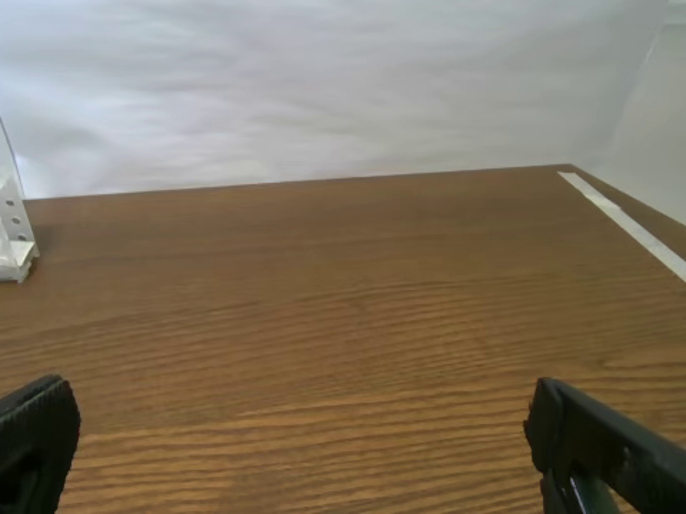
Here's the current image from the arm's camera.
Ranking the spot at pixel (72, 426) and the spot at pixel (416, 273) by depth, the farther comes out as the spot at pixel (416, 273).
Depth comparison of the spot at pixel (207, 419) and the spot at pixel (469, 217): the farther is the spot at pixel (469, 217).
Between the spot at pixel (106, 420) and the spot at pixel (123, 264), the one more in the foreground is the spot at pixel (106, 420).
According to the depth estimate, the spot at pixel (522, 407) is 33 cm from the camera.
